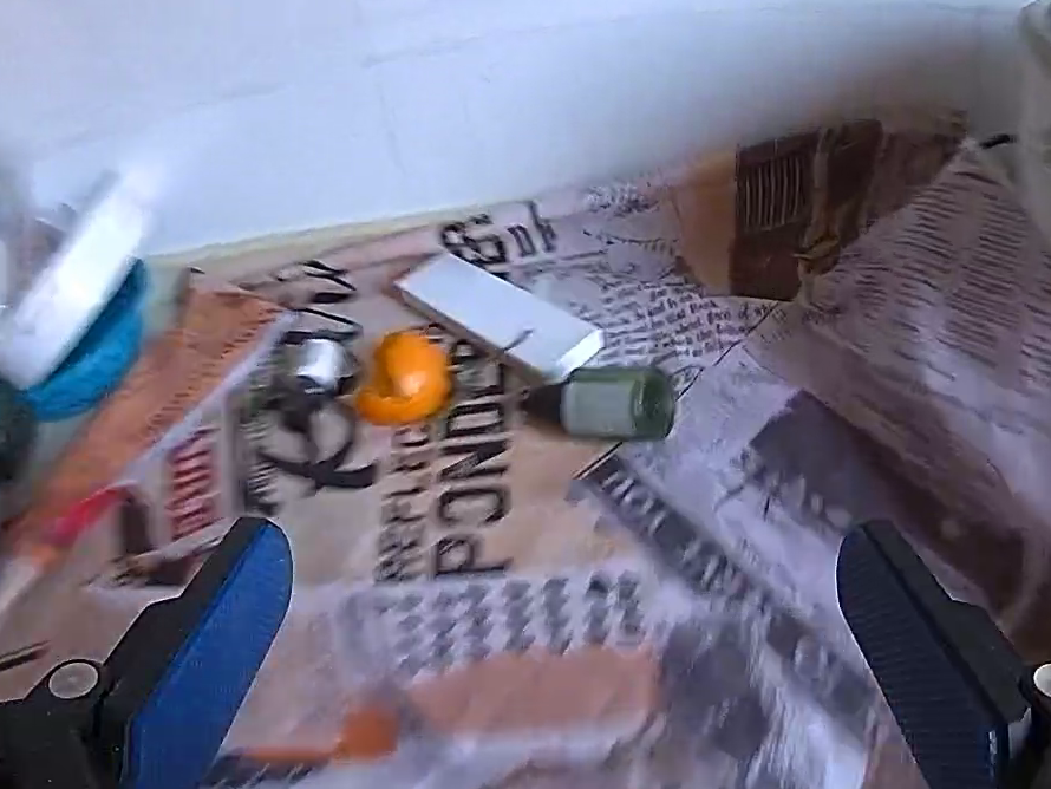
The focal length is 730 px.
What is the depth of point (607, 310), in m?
0.478
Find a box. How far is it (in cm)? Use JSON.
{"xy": [496, 313], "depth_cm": 47.1}
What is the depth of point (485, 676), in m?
0.300
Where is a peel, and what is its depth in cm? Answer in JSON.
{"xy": [406, 377], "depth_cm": 41.4}
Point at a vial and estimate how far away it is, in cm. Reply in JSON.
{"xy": [314, 364], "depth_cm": 45.2}
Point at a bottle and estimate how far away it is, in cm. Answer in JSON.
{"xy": [608, 405], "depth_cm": 37.4}
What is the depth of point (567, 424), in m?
0.383
